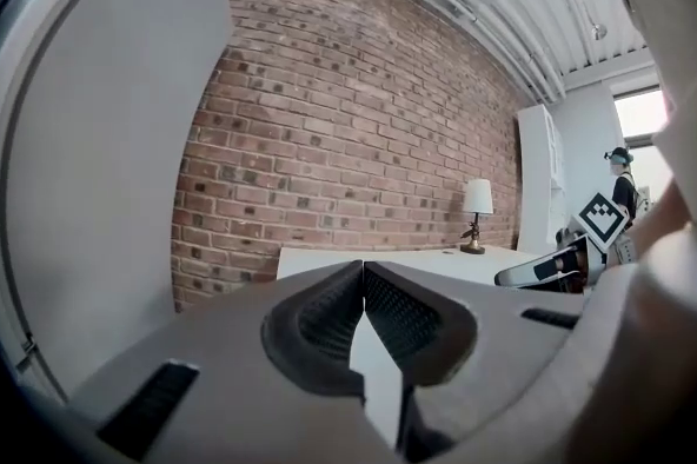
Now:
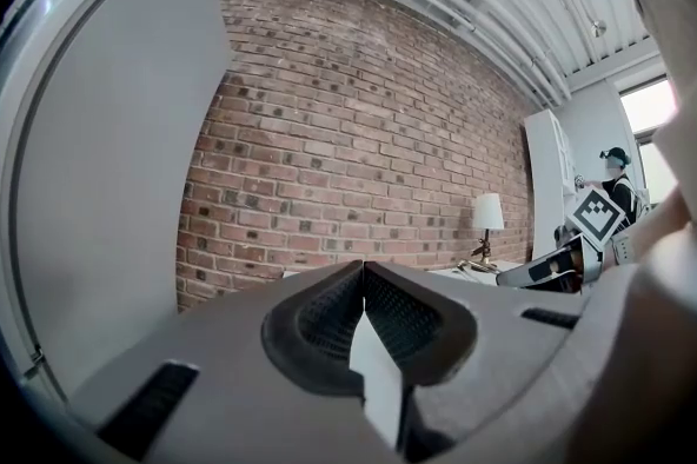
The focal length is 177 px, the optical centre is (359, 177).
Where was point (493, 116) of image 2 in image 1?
[488, 106]
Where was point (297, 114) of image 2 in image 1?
[297, 91]
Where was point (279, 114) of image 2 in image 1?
[279, 91]
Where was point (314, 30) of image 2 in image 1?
[317, 8]
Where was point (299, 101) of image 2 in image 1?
[300, 79]
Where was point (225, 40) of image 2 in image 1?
[227, 14]
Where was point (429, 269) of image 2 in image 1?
[421, 250]
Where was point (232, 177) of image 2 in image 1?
[230, 152]
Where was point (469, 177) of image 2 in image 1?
[461, 163]
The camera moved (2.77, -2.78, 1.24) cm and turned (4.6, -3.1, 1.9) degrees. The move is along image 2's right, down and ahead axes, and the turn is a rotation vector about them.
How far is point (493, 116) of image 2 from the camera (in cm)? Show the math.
In image 1: (488, 106)
Lens distortion: too large to triangulate
Depth by eye ≈ 113.2 cm
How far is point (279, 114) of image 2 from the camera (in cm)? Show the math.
In image 1: (279, 91)
Lens distortion: too large to triangulate
Depth by eye ≈ 62.4 cm
